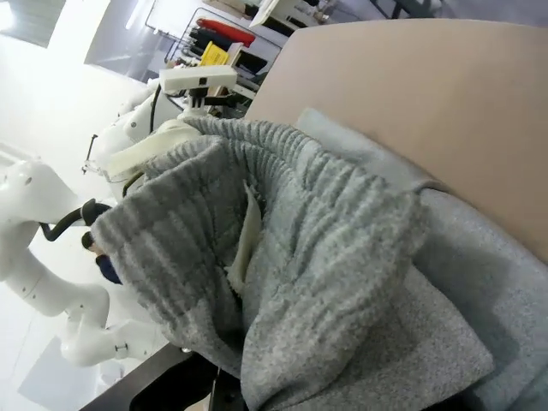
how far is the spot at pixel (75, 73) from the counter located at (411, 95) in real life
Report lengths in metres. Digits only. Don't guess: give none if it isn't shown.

4.20

